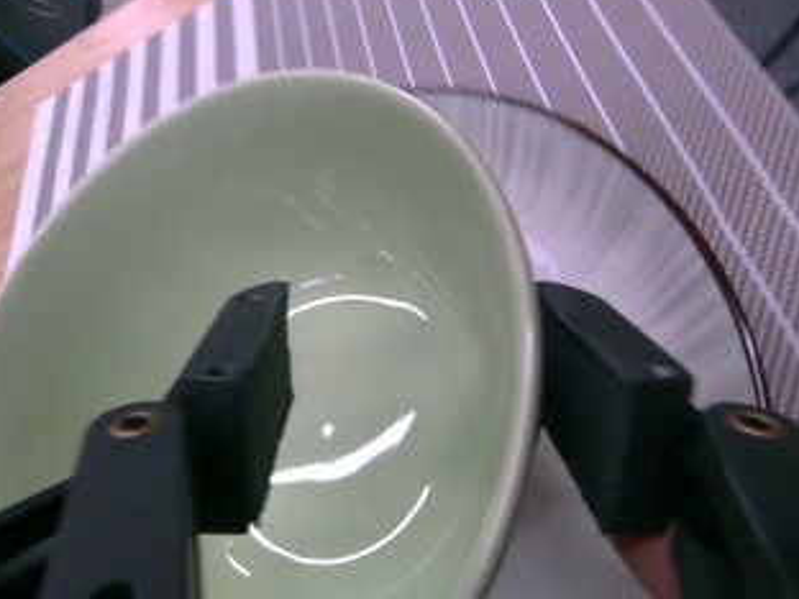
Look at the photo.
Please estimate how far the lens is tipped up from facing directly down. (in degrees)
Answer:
33
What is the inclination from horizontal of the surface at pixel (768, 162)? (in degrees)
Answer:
2
